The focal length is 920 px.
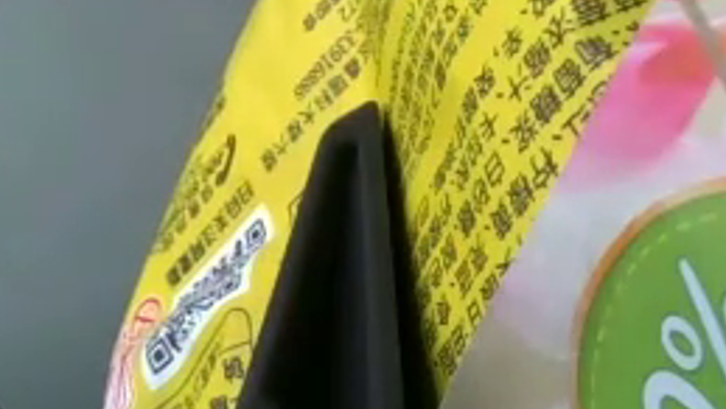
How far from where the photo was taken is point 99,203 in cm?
143.9

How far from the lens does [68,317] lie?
51.08 inches

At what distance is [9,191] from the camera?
4.601ft

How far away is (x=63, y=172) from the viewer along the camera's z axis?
1458 mm

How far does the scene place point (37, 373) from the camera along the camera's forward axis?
123.0 centimetres

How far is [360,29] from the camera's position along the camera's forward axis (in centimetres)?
12.5

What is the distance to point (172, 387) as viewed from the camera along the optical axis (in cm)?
12.8

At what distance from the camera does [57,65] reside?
1.599 m

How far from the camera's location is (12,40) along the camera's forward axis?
5.267 ft
